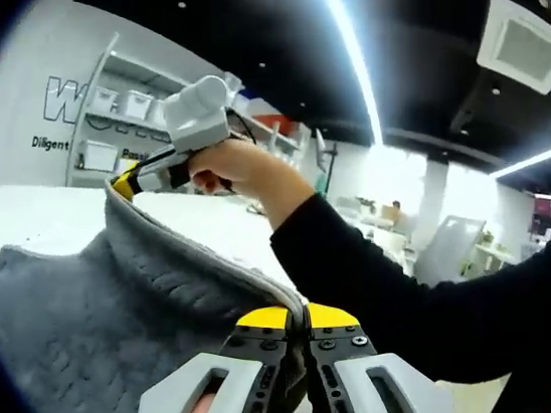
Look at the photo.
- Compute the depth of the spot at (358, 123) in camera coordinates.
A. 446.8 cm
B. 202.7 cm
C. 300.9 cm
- A
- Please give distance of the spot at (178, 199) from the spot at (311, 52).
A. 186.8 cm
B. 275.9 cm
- B
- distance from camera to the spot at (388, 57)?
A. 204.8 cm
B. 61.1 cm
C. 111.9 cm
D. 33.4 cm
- A
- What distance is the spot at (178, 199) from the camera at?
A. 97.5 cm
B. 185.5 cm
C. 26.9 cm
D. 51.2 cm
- A
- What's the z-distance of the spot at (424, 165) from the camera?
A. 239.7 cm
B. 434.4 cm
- B
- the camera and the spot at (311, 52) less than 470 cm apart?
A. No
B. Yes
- B
